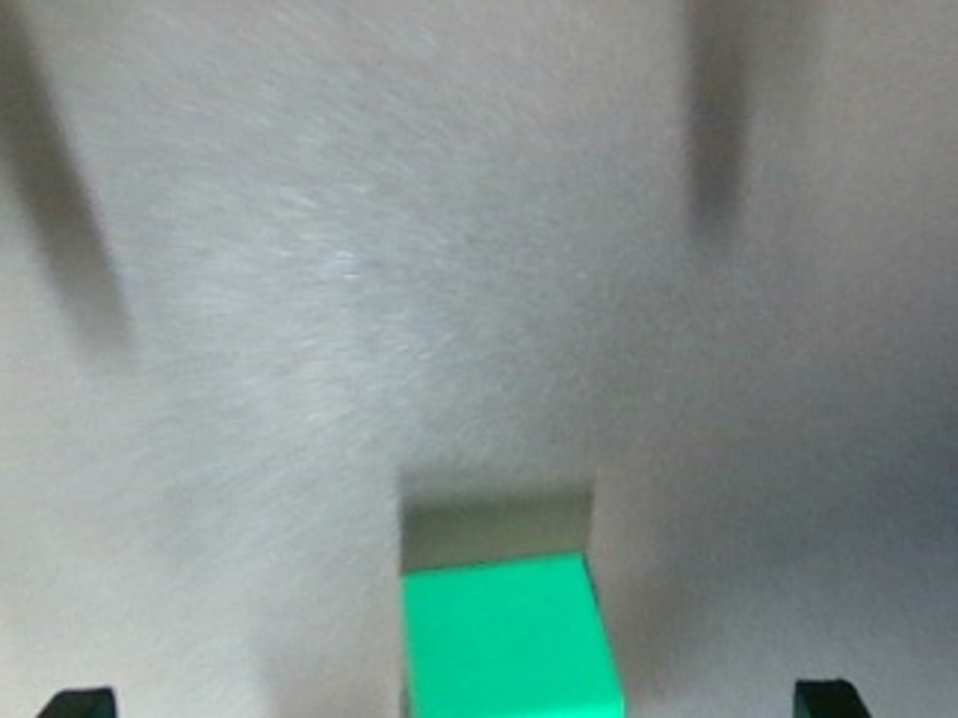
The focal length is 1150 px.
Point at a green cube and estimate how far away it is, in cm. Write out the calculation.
Pixel: (515, 707)
Edges: (413, 710), (622, 697)
Apparent span = sqrt((622 - 413)**2 + (710 - 697)**2) = 209 px
Real span ~ 3.6 cm
Distance from the camera = focal length * real span / apparent span = 1150 * 3.6 / 209 = 19.8 cm
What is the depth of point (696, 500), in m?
0.220
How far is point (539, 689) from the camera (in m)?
0.197
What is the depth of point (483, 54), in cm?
16.0
